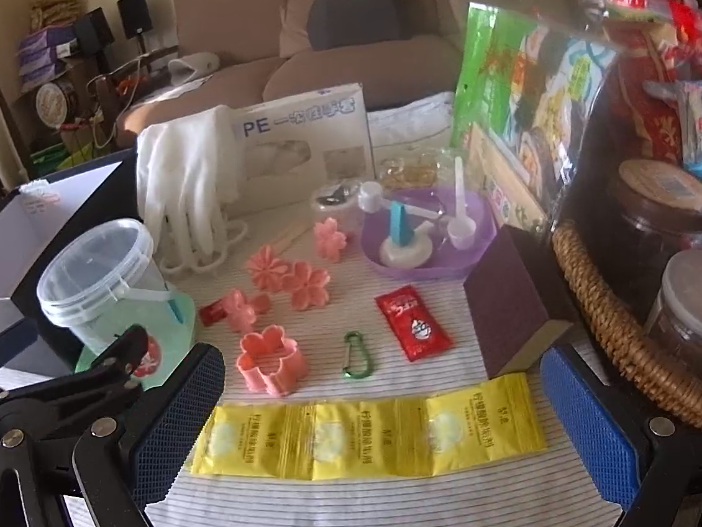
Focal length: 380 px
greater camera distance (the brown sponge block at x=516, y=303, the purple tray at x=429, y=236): purple tray
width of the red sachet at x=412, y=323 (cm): 3.4
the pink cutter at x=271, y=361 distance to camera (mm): 268
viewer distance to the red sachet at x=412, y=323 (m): 0.299
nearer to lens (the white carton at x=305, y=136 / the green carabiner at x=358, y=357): green carabiner
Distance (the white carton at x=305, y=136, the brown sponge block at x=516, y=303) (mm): 312
